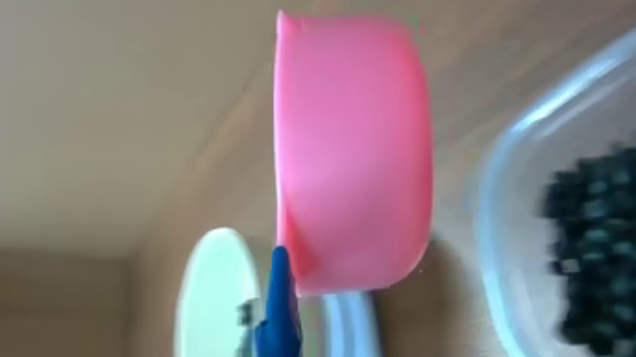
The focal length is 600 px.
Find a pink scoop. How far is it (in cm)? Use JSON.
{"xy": [352, 128], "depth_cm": 12.8}
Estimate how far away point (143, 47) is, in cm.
62.4
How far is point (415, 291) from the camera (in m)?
0.404
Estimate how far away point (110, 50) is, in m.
0.626
